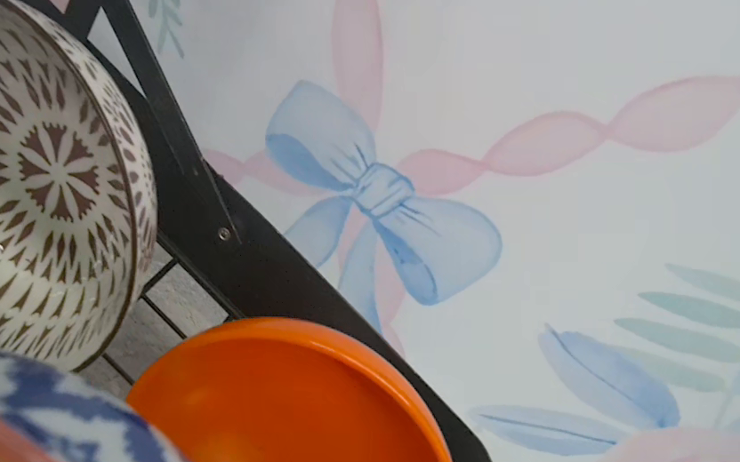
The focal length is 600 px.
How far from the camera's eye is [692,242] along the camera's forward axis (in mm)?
319

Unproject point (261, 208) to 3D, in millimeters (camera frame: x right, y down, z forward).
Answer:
(-69, -12, 363)

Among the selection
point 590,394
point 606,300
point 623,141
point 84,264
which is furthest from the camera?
point 590,394

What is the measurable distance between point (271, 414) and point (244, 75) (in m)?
0.200

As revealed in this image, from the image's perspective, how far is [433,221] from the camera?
343 millimetres

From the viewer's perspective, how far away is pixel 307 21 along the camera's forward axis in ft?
1.043

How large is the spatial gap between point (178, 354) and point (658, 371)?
0.279m

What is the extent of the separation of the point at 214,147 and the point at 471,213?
15.2 cm

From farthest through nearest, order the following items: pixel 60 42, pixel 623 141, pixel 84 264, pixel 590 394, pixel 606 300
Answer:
1. pixel 590 394
2. pixel 606 300
3. pixel 623 141
4. pixel 84 264
5. pixel 60 42

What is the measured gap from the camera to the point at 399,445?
0.182 meters

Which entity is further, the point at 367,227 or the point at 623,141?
the point at 367,227

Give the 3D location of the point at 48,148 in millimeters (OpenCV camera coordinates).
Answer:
(-109, -26, 193)

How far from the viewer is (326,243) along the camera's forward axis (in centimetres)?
36.3

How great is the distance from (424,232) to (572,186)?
0.254 ft

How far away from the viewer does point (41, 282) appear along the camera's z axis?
200 mm

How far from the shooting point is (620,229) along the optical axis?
32.4cm

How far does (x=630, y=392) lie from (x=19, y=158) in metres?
0.330

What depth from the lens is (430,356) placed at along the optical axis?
1.236 ft

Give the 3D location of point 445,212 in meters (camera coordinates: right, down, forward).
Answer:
(0.038, -0.007, 0.340)

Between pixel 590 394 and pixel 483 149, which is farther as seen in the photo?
pixel 590 394

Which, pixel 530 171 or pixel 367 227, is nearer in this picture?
pixel 530 171

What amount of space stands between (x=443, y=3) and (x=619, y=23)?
0.250ft

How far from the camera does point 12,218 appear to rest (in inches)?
7.94
